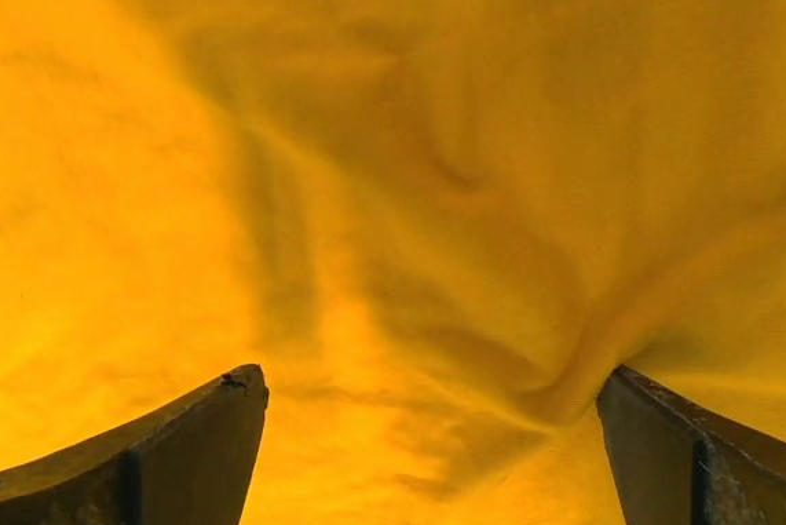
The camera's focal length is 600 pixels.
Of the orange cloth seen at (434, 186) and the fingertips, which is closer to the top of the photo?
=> the orange cloth seen at (434, 186)
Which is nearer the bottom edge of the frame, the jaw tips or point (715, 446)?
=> point (715, 446)
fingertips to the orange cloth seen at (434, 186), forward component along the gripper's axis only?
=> 3.1 centimetres
